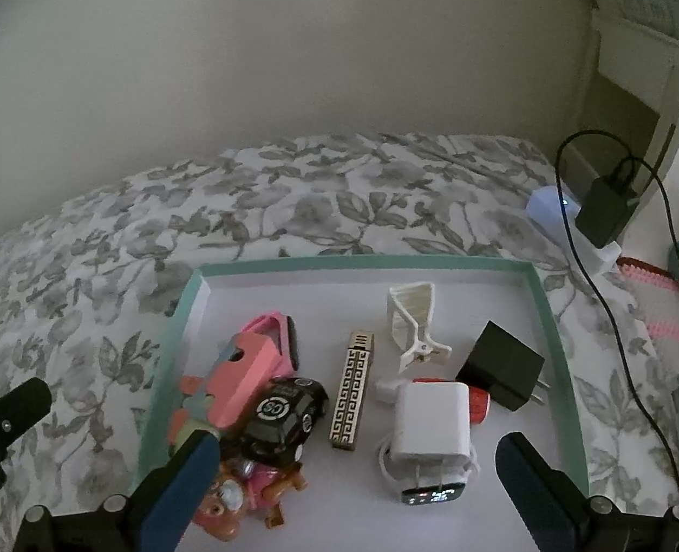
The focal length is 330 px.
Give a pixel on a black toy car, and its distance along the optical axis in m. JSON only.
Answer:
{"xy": [281, 416], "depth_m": 0.164}

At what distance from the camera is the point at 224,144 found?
1.708ft

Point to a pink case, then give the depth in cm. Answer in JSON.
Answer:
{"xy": [246, 376], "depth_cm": 19.1}

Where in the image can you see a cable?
[556, 168]

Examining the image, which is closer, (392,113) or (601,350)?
(601,350)

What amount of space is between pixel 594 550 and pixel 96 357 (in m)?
0.379

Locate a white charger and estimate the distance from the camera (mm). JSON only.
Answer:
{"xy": [432, 424], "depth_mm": 154}

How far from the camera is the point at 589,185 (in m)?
0.403

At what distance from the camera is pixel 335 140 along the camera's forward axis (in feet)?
1.536

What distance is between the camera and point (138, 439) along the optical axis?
0.208 meters

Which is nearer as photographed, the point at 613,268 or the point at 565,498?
the point at 565,498

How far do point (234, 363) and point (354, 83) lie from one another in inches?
17.71

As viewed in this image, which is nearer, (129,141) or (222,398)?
(222,398)

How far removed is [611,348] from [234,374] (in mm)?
309

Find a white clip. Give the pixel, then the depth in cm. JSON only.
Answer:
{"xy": [413, 316], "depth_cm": 20.4}

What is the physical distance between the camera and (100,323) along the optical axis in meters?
0.292

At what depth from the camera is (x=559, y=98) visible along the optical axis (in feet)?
1.405

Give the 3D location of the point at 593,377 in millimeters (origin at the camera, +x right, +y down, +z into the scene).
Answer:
(208, 73, 205)

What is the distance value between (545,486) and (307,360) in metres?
0.194

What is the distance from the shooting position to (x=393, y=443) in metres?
0.155

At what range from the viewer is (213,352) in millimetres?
253

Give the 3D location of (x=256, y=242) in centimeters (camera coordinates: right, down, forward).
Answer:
(-8.1, -3.4, 32.1)

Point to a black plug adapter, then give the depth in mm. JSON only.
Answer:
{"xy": [503, 365], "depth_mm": 193}
